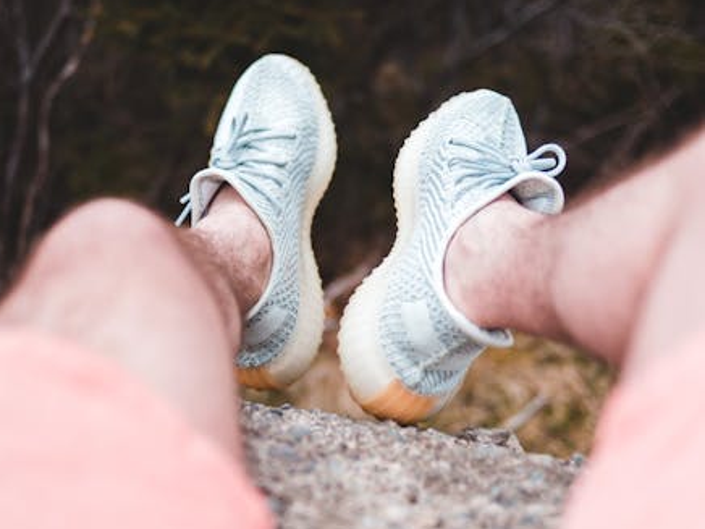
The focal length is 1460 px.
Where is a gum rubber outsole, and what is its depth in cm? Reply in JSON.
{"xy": [367, 308], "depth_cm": 112.2}
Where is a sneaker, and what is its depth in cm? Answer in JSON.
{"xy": [409, 280], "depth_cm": 109.5}
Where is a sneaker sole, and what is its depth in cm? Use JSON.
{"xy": [311, 272], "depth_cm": 118.2}
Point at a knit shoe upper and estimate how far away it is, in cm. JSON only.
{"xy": [285, 204], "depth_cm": 117.4}
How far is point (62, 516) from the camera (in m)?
0.691
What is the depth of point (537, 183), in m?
1.114
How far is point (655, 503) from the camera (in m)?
0.670
